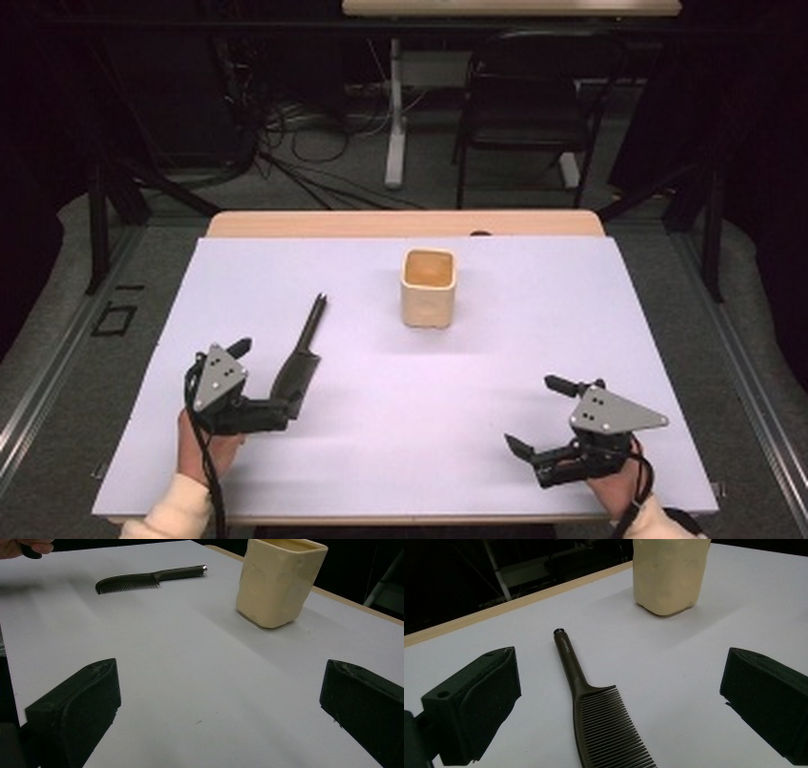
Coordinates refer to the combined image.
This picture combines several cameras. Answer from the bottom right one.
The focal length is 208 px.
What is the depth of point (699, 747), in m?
0.16
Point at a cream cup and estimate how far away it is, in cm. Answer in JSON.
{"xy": [668, 575], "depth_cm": 26.5}
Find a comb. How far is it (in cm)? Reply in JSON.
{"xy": [595, 700], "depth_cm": 20.0}
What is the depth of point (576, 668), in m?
0.23
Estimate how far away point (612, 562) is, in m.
1.20
